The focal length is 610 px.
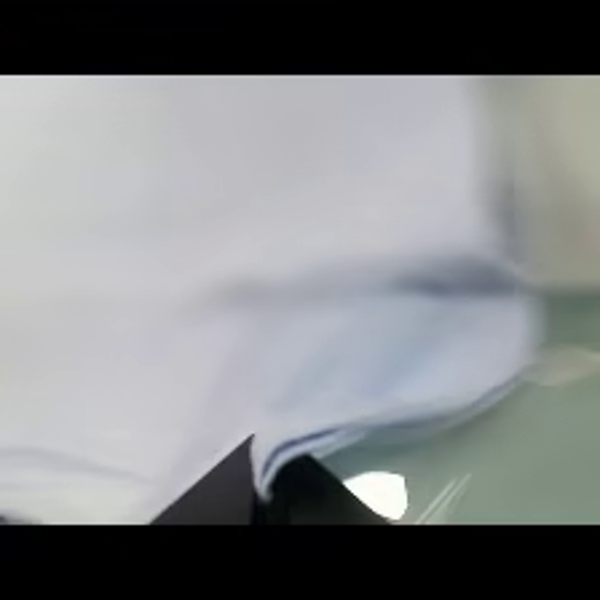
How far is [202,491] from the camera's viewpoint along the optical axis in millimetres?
147

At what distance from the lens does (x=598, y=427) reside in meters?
0.161

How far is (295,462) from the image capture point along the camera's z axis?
0.552 feet

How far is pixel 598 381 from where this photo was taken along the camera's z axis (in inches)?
6.22

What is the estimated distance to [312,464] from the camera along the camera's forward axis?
166 mm
